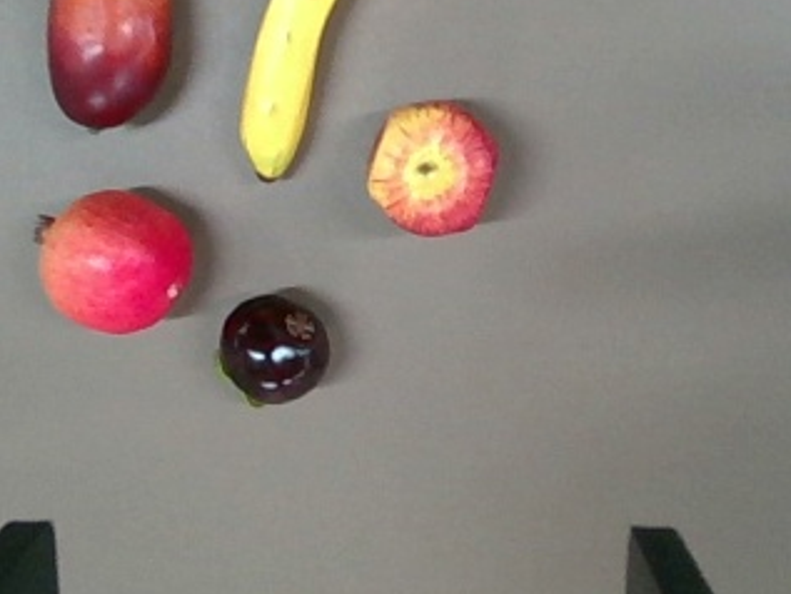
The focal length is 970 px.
To reach the fruits, the apple would have to move horizontally in the image, toward the left.
The answer for where the banana is vertically in the image relative to the apple is up.
The answer for where the apple is vertically in the image relative to the fruits is up.
